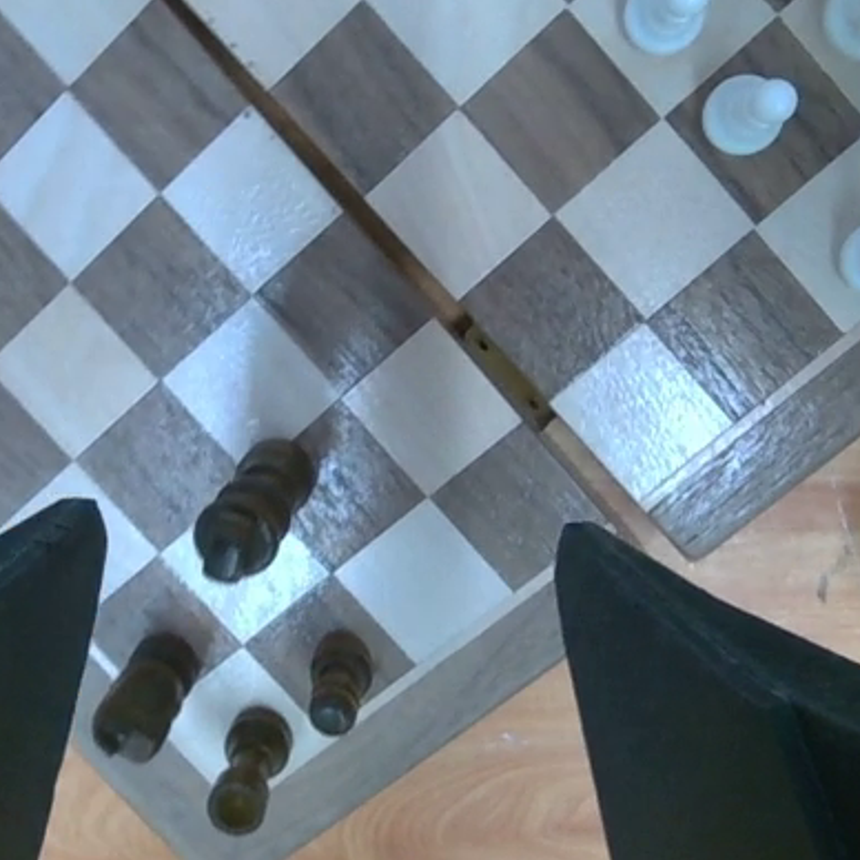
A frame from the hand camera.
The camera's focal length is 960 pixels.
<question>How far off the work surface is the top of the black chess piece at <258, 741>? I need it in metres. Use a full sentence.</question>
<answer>Measured up from the work surface, the highest point of the black chess piece at <258, 741> is at 0.056 m.</answer>
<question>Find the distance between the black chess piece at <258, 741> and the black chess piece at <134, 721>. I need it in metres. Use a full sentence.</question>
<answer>The distance of the black chess piece at <258, 741> from the black chess piece at <134, 721> is about 0.038 m.</answer>
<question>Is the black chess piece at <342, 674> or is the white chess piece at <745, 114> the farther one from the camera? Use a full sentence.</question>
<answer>Of the black chess piece at <342, 674> and the white chess piece at <745, 114>, the more distant from the viewpoint is the black chess piece.</answer>
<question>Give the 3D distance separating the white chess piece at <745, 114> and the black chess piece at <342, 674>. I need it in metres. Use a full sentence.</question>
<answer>The 3D distance between the white chess piece at <745, 114> and the black chess piece at <342, 674> comes to 0.146 m.</answer>
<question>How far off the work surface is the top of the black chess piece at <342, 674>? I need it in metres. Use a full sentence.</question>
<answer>Measured up from the work surface, the highest point of the black chess piece at <342, 674> is at 0.052 m.</answer>
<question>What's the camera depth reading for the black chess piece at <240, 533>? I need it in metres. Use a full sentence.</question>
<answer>The camera depth at the black chess piece at <240, 533> is 0.174 m.</answer>
